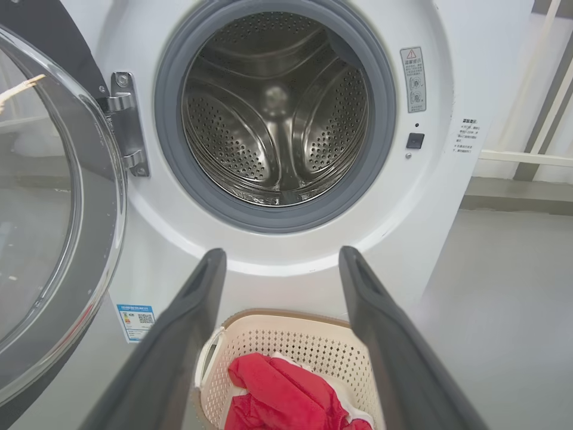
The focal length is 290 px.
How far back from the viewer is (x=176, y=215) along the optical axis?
461mm

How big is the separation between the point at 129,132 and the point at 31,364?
280 millimetres

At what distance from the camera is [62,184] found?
0.899 ft

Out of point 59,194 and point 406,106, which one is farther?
point 406,106

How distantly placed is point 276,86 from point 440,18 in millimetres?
414

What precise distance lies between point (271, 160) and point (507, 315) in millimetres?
735

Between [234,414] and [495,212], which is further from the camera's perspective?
[495,212]

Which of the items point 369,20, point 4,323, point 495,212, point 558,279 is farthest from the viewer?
point 495,212

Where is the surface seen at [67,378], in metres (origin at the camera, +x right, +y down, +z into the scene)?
(-0.418, 0.313, 0.536)

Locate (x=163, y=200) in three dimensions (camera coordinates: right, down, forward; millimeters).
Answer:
(-191, -22, 448)

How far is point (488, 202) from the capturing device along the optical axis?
1.343 meters

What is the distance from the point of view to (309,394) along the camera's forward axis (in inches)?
17.30

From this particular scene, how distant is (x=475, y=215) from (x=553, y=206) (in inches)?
16.32

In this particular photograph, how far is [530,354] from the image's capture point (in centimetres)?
64.8

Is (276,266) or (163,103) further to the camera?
(276,266)

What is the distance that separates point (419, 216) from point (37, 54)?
47.7 centimetres

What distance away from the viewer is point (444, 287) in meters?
0.835

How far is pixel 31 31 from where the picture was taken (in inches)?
8.83

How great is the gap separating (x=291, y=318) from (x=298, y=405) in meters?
0.147

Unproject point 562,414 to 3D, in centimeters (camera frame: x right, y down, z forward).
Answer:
(52.3, 37.9, 53.1)

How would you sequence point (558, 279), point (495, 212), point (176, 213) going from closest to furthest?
point (176, 213) < point (558, 279) < point (495, 212)

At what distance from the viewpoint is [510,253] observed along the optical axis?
1.009 m

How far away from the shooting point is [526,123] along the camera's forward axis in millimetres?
1343
